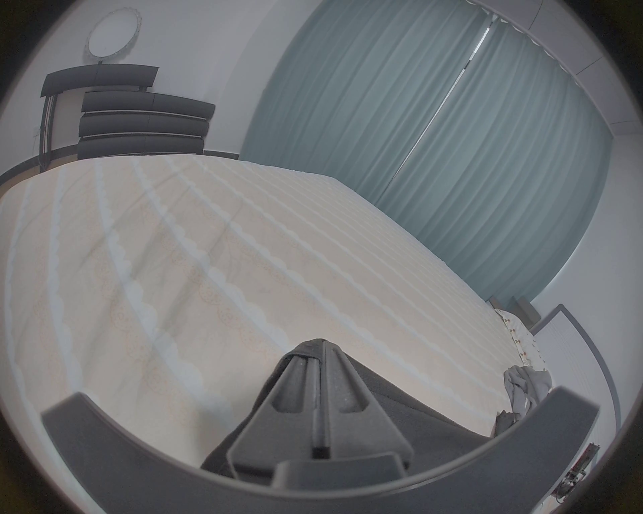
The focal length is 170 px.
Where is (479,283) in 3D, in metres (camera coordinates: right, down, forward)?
(1.318, 0.216, 1.122)

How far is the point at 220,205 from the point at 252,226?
0.067 m

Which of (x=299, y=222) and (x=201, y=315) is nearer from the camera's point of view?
(x=201, y=315)

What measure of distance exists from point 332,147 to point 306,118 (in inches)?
15.43

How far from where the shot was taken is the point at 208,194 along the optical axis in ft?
0.835

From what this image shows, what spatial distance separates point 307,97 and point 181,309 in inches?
72.64

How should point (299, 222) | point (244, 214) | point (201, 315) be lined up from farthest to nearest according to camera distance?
point (299, 222) > point (244, 214) > point (201, 315)

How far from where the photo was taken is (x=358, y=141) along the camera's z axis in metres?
1.203

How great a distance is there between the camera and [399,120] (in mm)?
1013

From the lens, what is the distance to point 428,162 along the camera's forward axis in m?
1.043

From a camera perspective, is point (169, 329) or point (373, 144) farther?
point (373, 144)

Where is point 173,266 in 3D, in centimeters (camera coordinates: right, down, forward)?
(-14.4, 0.9, 13.8)

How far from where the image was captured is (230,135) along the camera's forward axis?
1.501m

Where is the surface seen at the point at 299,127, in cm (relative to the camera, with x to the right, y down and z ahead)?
(-19.7, -118.4, 135.8)

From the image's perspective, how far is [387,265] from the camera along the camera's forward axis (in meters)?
0.396

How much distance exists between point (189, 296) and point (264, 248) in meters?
0.118

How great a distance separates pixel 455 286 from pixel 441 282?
0.204 m

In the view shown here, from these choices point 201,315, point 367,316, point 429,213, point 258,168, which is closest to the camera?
point 201,315

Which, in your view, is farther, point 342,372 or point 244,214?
point 244,214

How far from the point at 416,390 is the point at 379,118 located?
1.555 m

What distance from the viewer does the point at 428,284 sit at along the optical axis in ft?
1.486

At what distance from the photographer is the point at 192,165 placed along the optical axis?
307mm

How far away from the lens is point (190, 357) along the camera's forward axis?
96 mm
